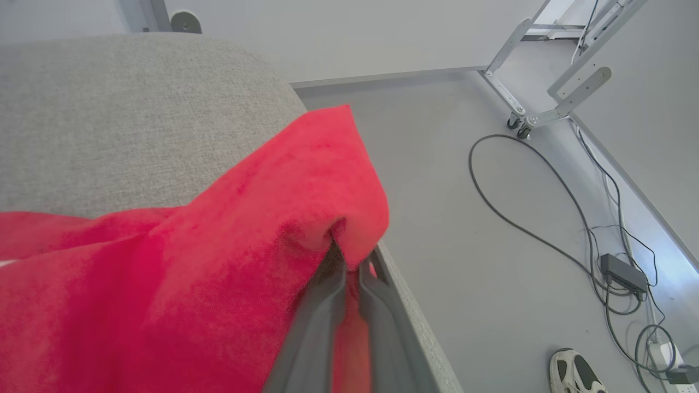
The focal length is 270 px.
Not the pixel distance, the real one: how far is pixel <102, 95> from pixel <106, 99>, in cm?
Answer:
~0.6 centimetres
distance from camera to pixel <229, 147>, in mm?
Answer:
Around 202 millimetres.
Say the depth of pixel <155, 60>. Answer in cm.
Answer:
Somewhere near 23.1 centimetres.
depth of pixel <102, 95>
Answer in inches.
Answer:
Approximately 7.7 inches.
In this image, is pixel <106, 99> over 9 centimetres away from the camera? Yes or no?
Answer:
Yes
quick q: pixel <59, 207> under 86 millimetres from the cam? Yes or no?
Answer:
No
